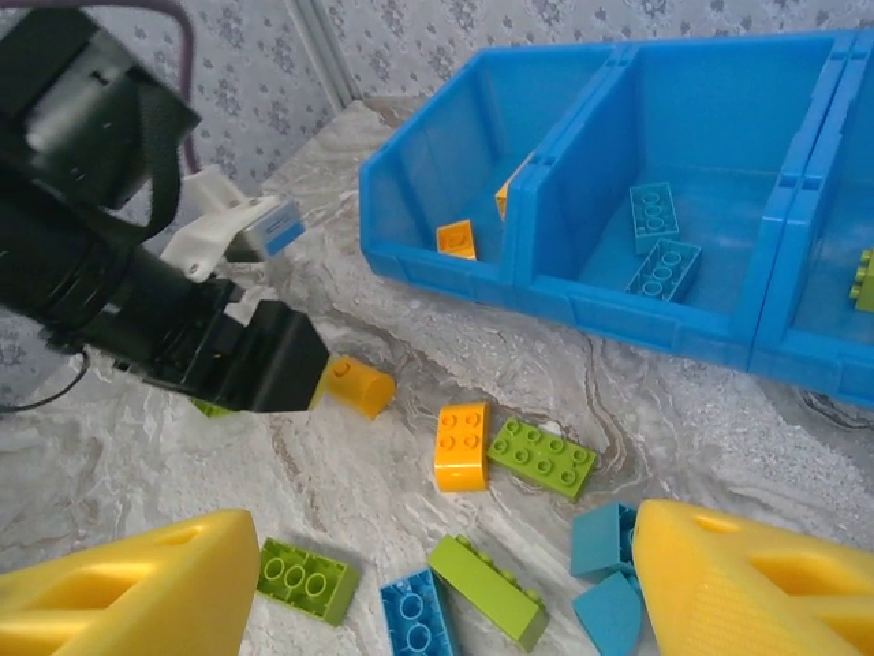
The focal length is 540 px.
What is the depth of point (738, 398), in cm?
33.1
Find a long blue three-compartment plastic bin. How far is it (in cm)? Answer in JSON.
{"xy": [754, 126], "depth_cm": 42.3}
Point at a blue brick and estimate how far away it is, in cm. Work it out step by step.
Pixel: (414, 600)
Opposite edges: (388, 627), (447, 610)
Size in pixels = sqrt((447 - 388)**2 + (627 - 610)**2) = 61 px
Physical size ~ 3.4 cm
Distance = focal length * physical size / size in pixels = 540 * 3.4 / 61 = 30.1 cm
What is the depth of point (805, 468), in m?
0.293
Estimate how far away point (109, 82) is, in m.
0.207
